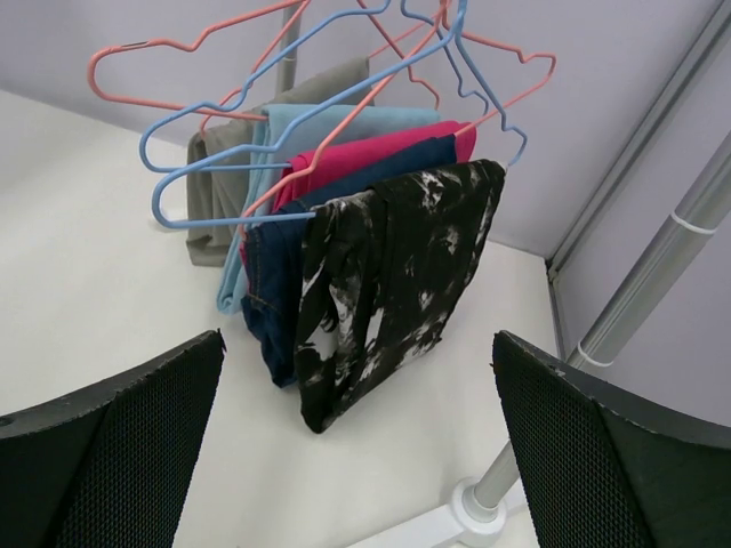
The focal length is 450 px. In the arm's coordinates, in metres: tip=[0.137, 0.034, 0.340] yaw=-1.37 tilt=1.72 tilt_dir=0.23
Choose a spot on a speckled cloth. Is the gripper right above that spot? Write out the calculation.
Speckled cloth: at (392, 250)
Where the gripper would land: below the image
Gap right in the image ~ 0.048 m
Gap up in the image ~ 0.179 m
Image right, in the arm's axes = (cos(yaw), sin(yaw)) = (cos(-1.37), sin(-1.37)) = (0.199, -0.980)
Image up, in the arm's axes = (-sin(yaw), cos(yaw)) = (0.980, 0.199)
Move = gap right * image right + gap up * image up = 0.048 * (0.199, -0.980) + 0.179 * (0.980, 0.199) = (0.185, -0.011) m
Goal = tip + move = (0.137, 0.034) + (0.185, -0.011) = (0.322, 0.023) m
Distance to move = sqrt(0.185**2 + (-0.011)**2) = 0.185 m
Lined up (within 0.02 m)? 0.185 >= 0.02, so no
